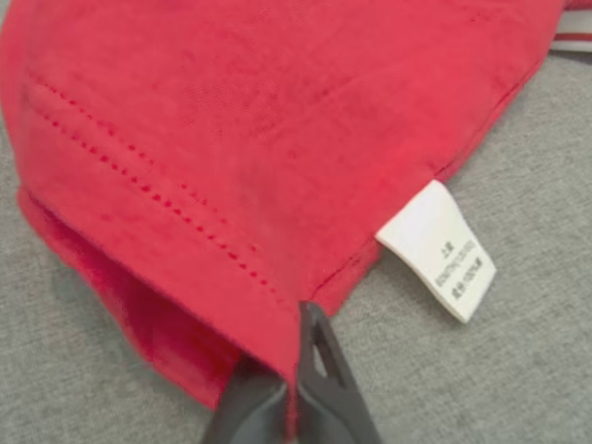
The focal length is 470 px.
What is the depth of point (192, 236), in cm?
8.3
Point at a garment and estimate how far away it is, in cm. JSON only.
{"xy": [244, 98], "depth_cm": 10.6}
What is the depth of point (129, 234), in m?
0.082
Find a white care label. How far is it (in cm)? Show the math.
Pixel: (429, 238)
Opposite edges: (405, 207), (487, 288)
Span in pixels = sqrt((487 - 405)**2 + (288 - 207)**2) = 115 px
Physical span ~ 3.1 cm
Depth = focal length * physical span / span in pixels = 470 * 3.1 / 115 = 12.7 cm
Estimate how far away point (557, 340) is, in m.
0.122
